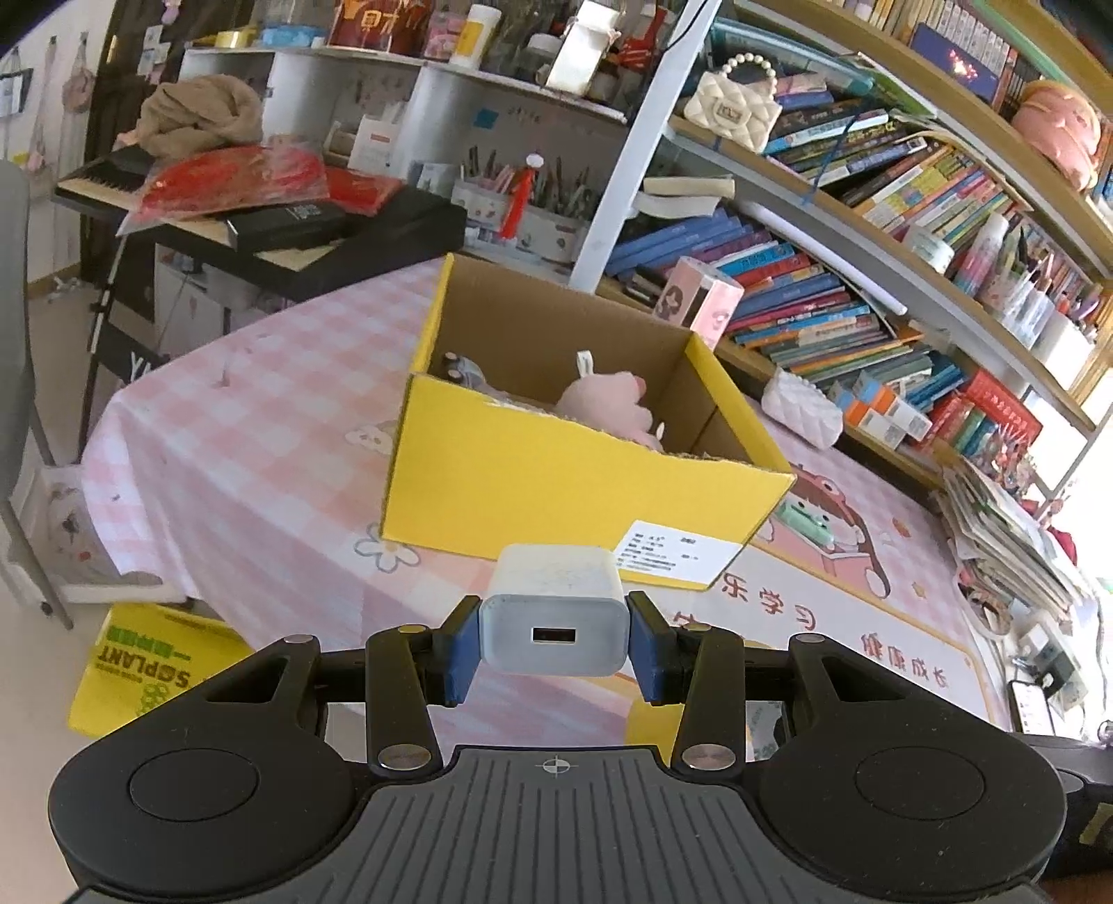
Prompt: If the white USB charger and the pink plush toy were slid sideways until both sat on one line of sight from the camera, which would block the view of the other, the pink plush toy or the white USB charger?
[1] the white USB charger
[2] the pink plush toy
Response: [1]

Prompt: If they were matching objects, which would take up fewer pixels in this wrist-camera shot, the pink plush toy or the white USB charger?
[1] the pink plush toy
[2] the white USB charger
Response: [1]

